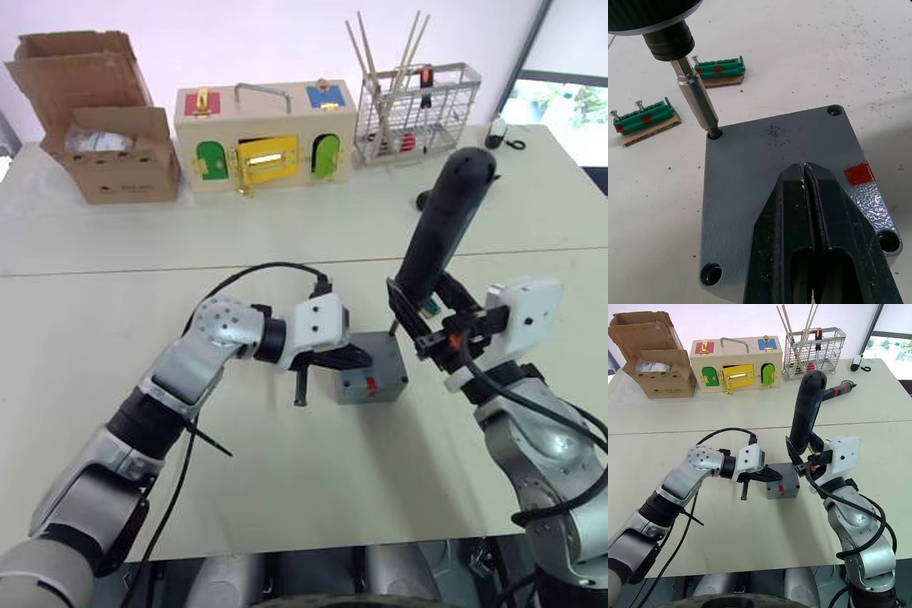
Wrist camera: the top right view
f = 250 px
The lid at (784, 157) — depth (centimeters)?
It's about 11.1 centimeters away.
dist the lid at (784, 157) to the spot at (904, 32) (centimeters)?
roughly 24.0 centimeters
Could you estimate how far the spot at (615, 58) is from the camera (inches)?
Maybe 12.5 inches.
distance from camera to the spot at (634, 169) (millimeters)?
Depth: 199 millimeters.
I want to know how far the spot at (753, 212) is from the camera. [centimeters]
Estimated at 9.7 centimeters.
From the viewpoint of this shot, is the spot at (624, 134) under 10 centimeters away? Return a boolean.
false
